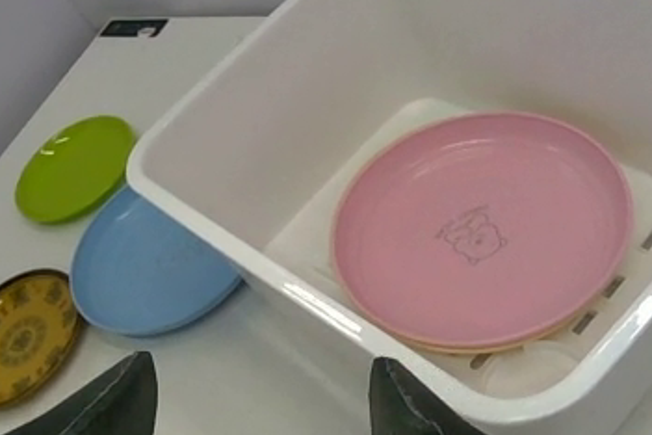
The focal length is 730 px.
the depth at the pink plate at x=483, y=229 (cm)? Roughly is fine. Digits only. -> 51
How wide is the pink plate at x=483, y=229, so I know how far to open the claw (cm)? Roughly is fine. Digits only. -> 20
